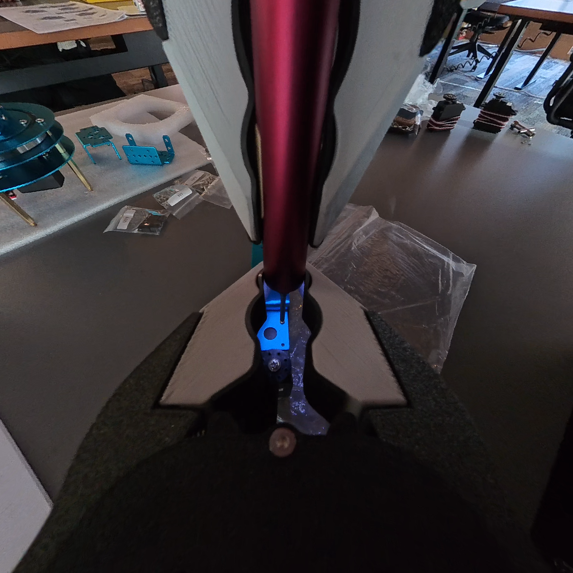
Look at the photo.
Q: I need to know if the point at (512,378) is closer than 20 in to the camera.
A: Yes
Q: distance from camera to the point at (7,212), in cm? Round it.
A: 26 cm
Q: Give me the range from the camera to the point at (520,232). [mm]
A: 276 mm
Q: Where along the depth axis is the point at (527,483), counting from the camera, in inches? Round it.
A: 6 in
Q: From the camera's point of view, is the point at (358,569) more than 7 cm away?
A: No
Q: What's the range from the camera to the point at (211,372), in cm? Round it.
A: 7 cm
